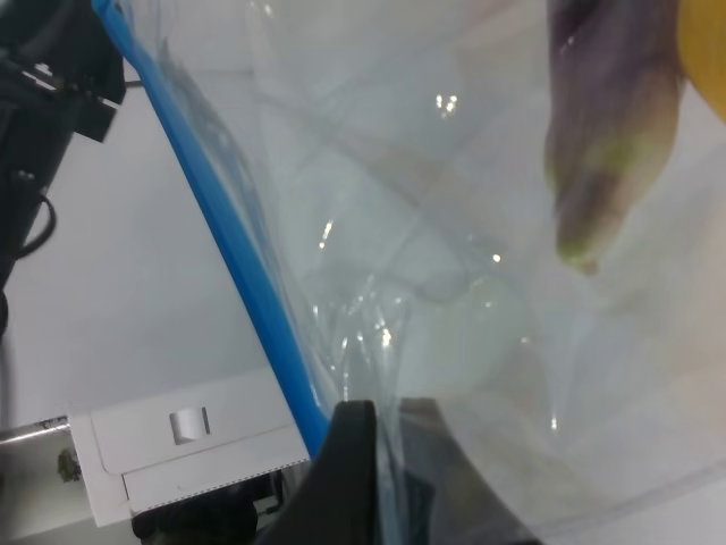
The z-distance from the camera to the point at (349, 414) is 10.8 centimetres.
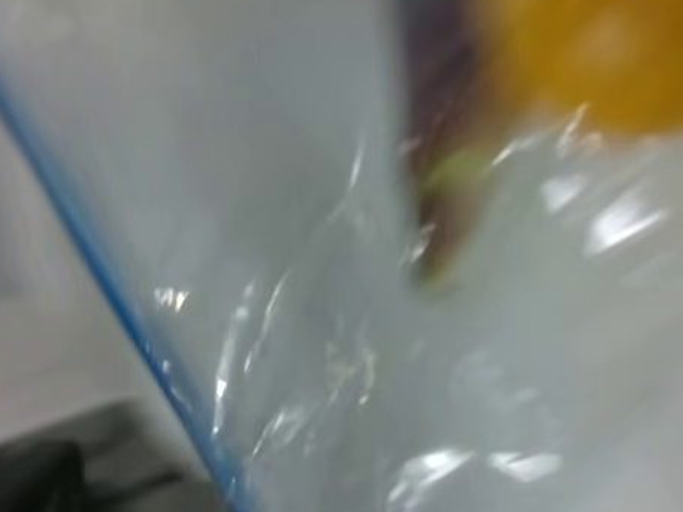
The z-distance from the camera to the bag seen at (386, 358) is 35.6 centimetres.
